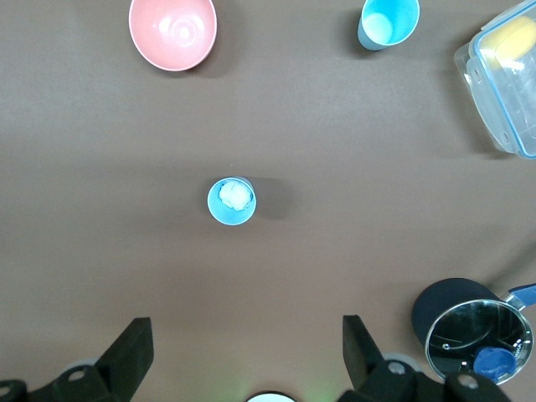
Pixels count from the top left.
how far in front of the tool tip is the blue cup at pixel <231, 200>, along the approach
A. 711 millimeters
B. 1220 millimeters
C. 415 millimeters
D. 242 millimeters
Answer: C.
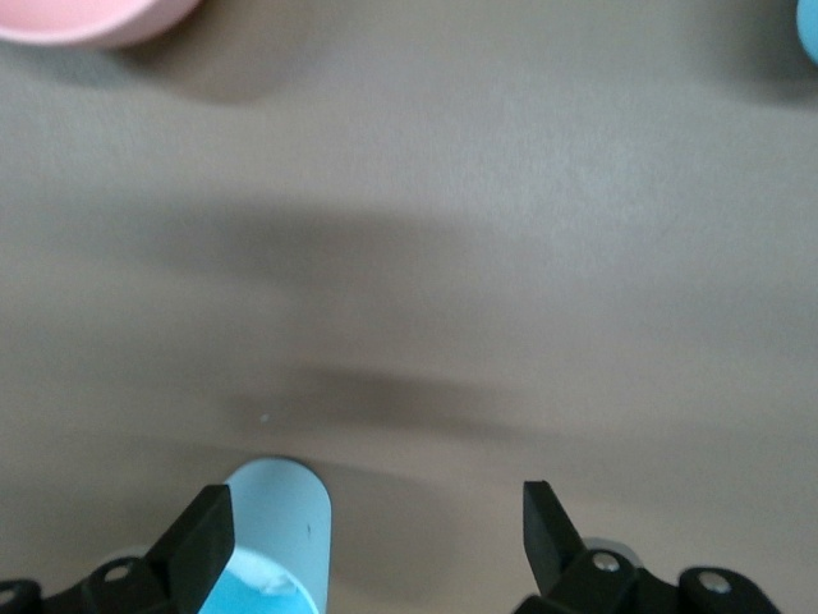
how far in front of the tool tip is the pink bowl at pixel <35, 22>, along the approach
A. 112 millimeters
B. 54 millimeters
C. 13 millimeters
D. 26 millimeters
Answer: B.
